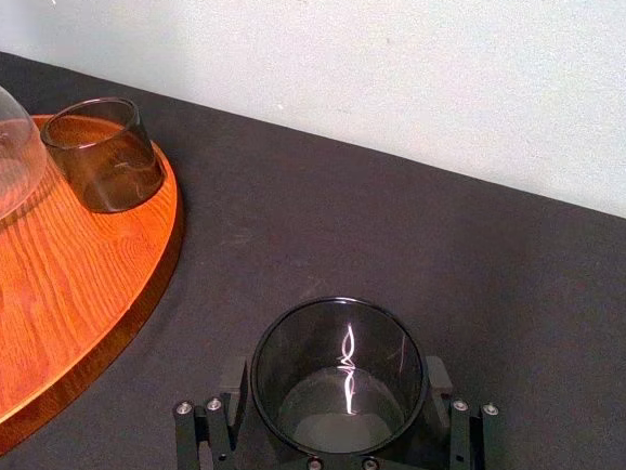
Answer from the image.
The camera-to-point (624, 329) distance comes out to 22.2 cm.
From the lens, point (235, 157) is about 36.4 cm away.
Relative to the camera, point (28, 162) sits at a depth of 31.9 cm.
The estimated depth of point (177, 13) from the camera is 39.1 cm.
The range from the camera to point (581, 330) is 22.3 cm.
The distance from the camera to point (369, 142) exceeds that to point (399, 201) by 6.1 cm.
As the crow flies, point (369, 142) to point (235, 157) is 11.6 cm.
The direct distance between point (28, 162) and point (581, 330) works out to 38.3 cm.
